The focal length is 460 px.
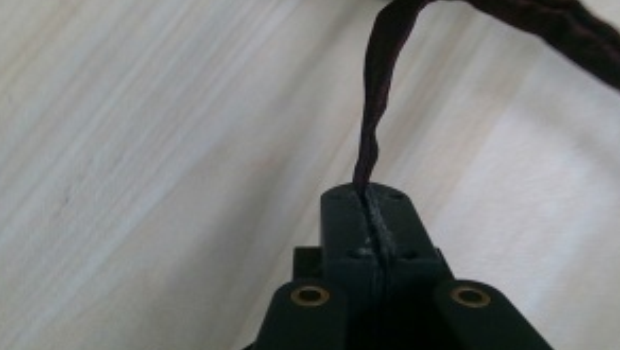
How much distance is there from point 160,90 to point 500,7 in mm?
113

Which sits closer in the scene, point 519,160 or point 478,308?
point 478,308

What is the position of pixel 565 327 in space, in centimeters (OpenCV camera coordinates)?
(8.0, 4.8, 14.0)

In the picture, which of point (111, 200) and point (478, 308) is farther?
point (111, 200)

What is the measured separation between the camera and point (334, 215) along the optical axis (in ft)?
0.329

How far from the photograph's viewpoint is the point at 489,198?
0.145m

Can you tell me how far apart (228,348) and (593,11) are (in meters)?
0.161

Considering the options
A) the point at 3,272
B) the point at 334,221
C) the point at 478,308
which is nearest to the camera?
the point at 478,308

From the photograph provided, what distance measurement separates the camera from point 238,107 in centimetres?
14.6

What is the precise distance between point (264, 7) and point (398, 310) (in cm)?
10.9

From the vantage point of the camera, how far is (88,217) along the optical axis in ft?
0.461

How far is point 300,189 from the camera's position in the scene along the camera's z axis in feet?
0.470

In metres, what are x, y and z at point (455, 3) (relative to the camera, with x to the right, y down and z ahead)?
(0.048, -0.056, 0.152)

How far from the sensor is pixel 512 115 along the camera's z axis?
14.8 centimetres

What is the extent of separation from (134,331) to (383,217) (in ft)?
0.284

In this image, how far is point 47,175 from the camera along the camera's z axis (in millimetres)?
142

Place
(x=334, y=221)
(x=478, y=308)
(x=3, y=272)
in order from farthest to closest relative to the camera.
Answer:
(x=3, y=272) → (x=334, y=221) → (x=478, y=308)

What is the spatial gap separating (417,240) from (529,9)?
0.105m

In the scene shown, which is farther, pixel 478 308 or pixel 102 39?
pixel 102 39

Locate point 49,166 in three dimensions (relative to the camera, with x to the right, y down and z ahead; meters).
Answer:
(-0.079, -0.002, 0.142)

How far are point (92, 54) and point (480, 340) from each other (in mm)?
139

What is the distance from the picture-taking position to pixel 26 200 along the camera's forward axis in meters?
0.141

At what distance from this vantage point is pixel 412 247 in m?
0.085
